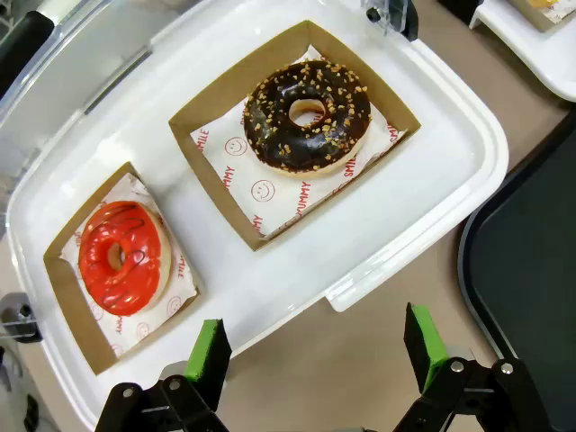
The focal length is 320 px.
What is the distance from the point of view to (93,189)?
11.08 inches

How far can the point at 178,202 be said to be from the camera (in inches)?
10.38

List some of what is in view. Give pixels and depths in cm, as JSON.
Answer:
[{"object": "red-glazed donut", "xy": [120, 256], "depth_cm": 24.6}]

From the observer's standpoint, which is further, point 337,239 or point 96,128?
point 96,128

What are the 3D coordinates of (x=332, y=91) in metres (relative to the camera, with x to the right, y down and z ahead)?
(0.027, -0.099, 0.211)

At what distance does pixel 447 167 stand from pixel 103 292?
28.8 cm

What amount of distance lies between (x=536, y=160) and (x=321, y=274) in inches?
7.96

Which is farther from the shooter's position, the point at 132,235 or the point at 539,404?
the point at 132,235

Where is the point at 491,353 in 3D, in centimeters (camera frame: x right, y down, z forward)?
(15.5, 9.5, 21.1)

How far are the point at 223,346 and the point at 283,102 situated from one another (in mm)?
169

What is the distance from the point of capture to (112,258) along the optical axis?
0.241m

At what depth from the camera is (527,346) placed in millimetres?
203

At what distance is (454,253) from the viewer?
0.225m

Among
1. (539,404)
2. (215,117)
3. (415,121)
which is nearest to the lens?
(539,404)

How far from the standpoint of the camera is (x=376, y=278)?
8.24 inches

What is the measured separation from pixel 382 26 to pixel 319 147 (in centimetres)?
11.8

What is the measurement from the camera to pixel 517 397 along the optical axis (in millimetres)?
70

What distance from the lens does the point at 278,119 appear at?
0.215 metres
